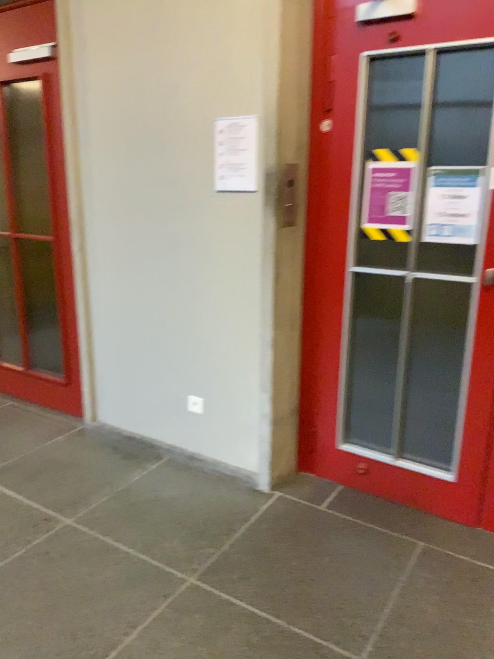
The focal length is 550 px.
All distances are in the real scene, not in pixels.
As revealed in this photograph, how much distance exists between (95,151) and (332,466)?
1.99 meters

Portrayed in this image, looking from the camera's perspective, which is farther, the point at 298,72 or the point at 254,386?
the point at 254,386

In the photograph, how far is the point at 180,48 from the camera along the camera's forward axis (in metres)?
2.43

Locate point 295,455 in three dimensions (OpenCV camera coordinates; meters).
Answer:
(0.25, 0.67, 2.74)

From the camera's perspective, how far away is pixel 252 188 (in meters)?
2.38

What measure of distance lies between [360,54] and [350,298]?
1023mm

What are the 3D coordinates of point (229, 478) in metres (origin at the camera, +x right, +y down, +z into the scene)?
(-0.08, 0.78, 2.74)

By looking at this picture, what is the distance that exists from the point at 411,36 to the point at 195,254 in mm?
1283

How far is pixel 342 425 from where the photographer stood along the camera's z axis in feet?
8.87

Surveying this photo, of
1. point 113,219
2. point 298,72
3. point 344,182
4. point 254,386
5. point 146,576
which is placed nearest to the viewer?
point 146,576

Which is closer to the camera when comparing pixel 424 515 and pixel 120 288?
pixel 424 515

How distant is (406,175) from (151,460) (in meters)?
1.89

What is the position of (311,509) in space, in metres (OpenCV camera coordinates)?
(0.30, 0.85, 2.49)

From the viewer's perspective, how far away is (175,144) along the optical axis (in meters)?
2.56

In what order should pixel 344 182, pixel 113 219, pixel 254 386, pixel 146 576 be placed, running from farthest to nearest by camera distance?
1. pixel 113 219
2. pixel 254 386
3. pixel 344 182
4. pixel 146 576

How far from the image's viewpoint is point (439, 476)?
243 centimetres

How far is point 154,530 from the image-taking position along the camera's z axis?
91.7 inches

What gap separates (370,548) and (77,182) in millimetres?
2316

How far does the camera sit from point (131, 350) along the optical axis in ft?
9.81

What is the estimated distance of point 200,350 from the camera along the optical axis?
2730 millimetres

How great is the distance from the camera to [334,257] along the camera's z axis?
2484 millimetres

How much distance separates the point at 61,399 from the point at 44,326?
2.72ft

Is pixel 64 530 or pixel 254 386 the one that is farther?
pixel 254 386
